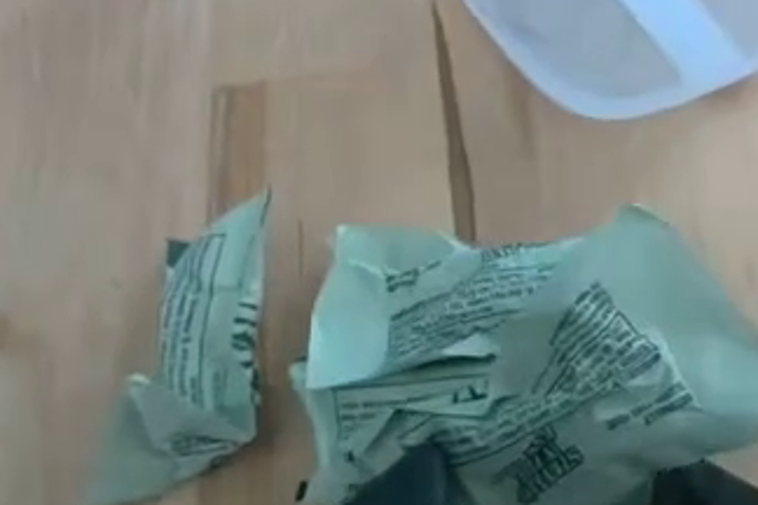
**Question:** Are my finger tips less than 3 cm off from the crumpled sachet at column 555, row 375? (yes/no)
**Answer:** Yes.

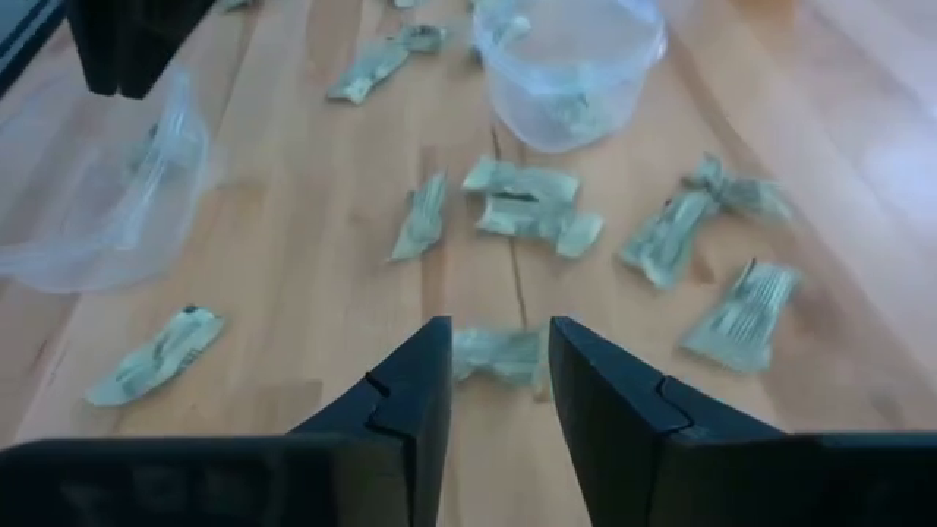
**Question:** Are my finger tips less than 20 cm off from the loose sachet at column 495, row 353? (yes/no)
**Answer:** Yes.

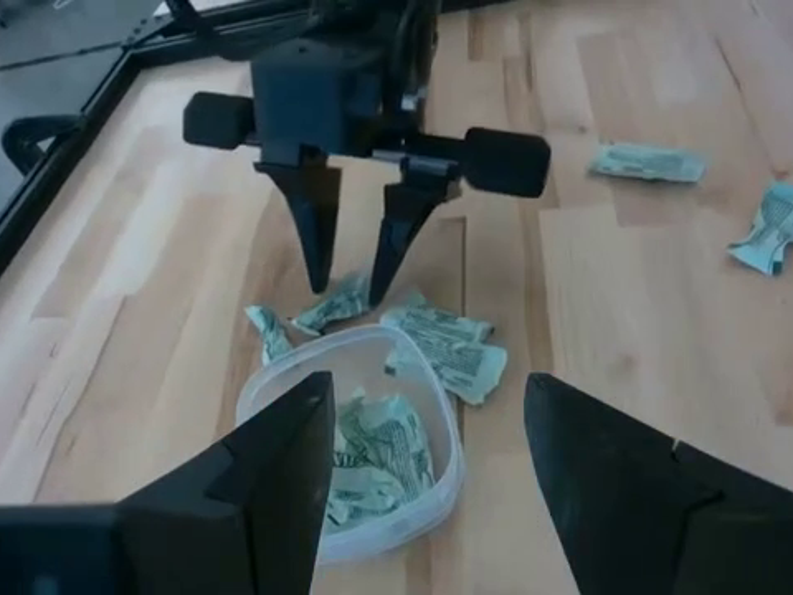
**Question:** Are my finger tips less than 7.4 cm off from the cup at column 364, row 438? (yes/no)
**Answer:** No.

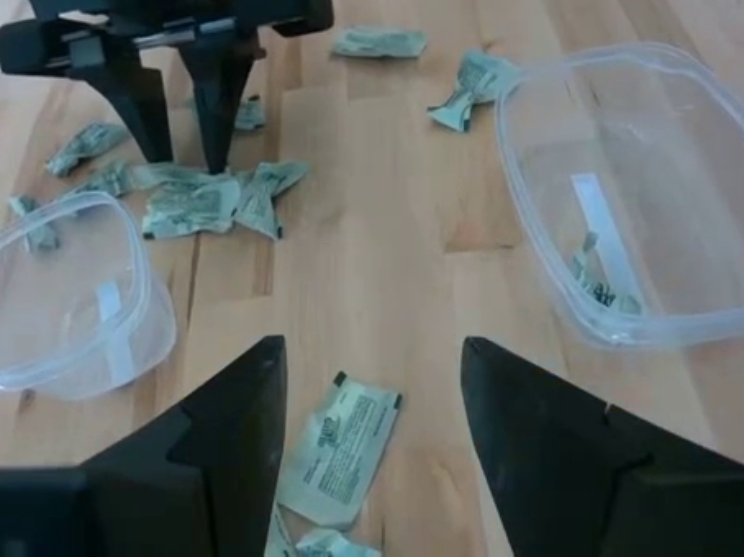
**Question:** Are my finger tips less than 49 cm off from the tub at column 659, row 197? (yes/no)
**Answer:** Yes.

